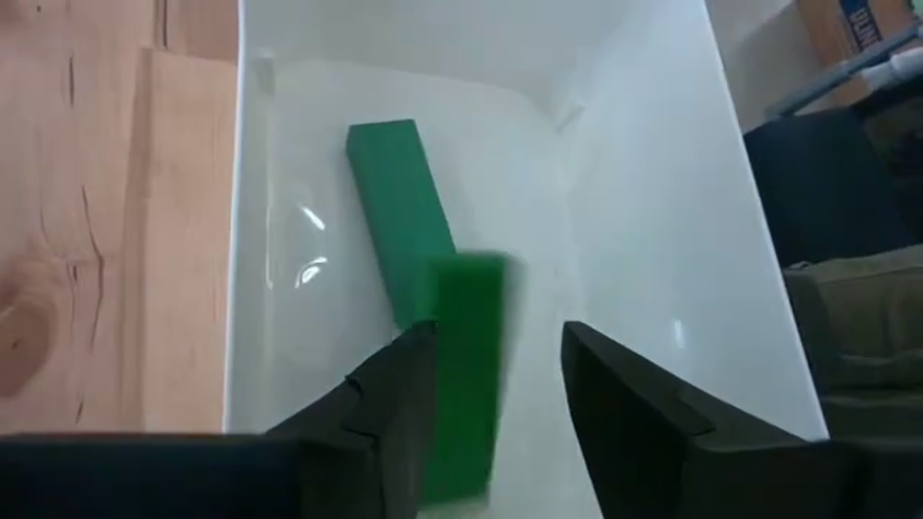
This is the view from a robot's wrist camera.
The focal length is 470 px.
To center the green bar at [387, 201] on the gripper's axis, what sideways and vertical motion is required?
Left by 0.037 m; up by 0.020 m.
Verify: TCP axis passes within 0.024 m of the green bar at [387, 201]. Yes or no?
No
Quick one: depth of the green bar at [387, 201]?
About 0.163 m.
